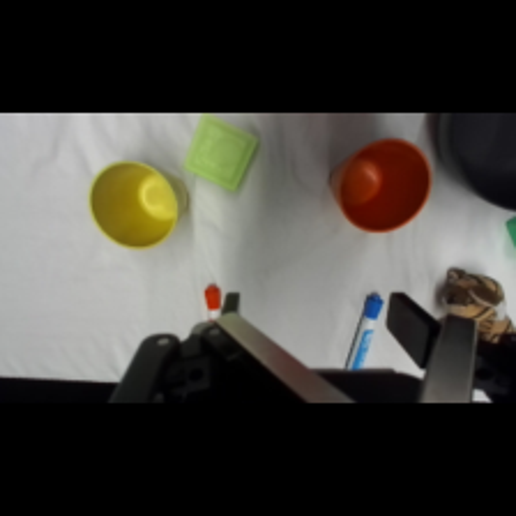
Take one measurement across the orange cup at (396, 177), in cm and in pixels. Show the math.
Physical span ≈ 9.7 cm
Edge pixels: (343, 213), (426, 158)
Apparent span = √((426 − 343)² + (213 − 158)²) = 100 px
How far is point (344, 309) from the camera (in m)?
0.367
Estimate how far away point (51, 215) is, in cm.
33.4
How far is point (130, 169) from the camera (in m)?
0.272
